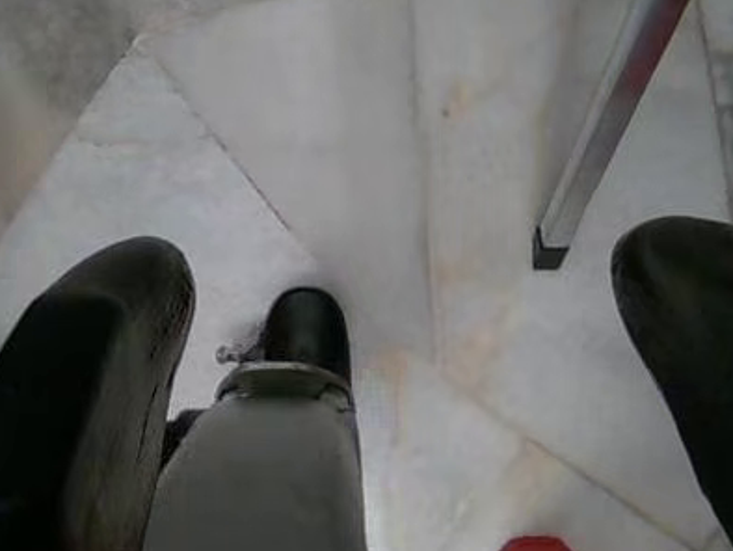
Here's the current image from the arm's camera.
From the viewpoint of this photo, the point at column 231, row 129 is 636 millimetres away.
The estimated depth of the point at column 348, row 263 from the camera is 651 millimetres.
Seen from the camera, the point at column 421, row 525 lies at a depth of 675 millimetres.
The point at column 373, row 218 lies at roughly 648 millimetres from the camera.
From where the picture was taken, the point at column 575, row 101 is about 644 millimetres away.
